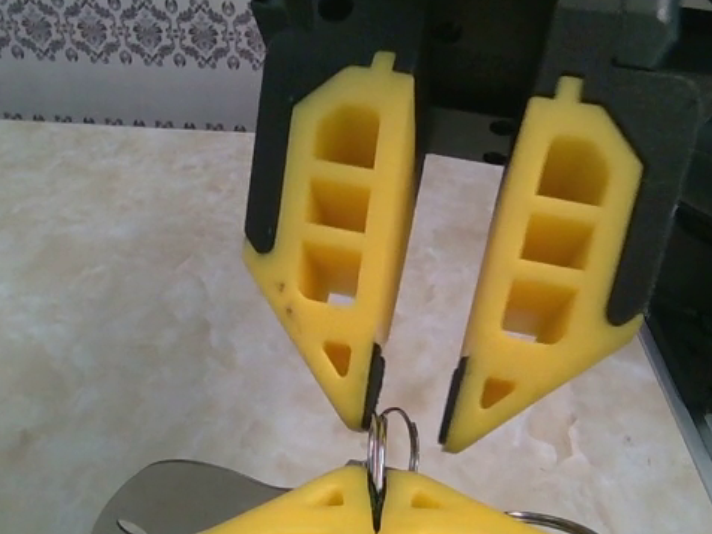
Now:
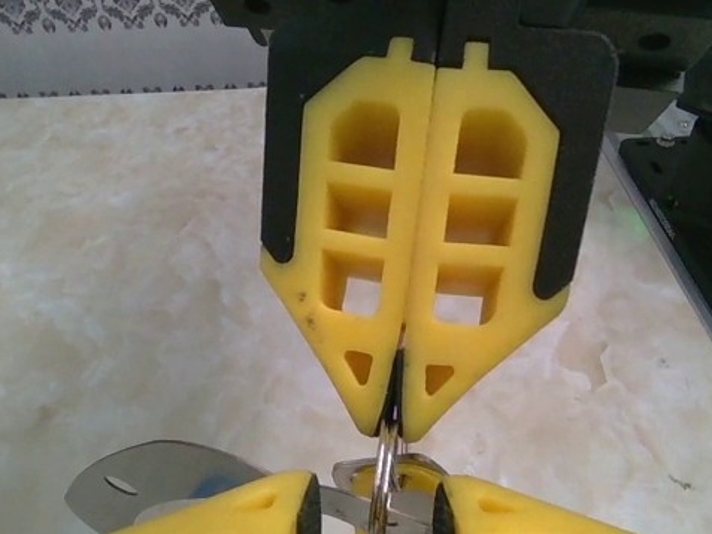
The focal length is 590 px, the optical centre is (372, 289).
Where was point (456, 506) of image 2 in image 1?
on the gripper
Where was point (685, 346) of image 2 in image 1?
[651, 426]
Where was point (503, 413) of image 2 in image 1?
[470, 478]
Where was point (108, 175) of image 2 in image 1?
[112, 205]
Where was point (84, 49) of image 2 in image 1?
[103, 80]
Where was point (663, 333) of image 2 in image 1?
[631, 411]
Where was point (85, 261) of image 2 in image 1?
[81, 289]
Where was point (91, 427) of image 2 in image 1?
[69, 456]
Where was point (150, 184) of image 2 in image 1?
[152, 218]
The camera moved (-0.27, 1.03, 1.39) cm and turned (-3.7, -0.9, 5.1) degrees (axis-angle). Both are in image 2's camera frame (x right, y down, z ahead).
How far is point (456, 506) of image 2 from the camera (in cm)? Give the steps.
Same point in image 1: it moves with the camera, so can't triangulate
Depth by eye: about 8.0 cm
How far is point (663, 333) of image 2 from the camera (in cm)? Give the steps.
Same point in image 1: (631, 411)
Lens distortion: small
Corrected for the turn = (631, 411) rotated by (3.7, 0.9, -5.1) degrees = (648, 349)
Parallax in y = 349 - 333 = 16 px
Pixels from centre = 349 - 289 = 60 px
Depth = (focal length * move down - pixels from centre * move ahead) / parallax = (590 * 1.03 - 60 * 1.39) / 16 = (607.7 - 83.4) / 16 = 524.3 / 16 = 32.8 cm
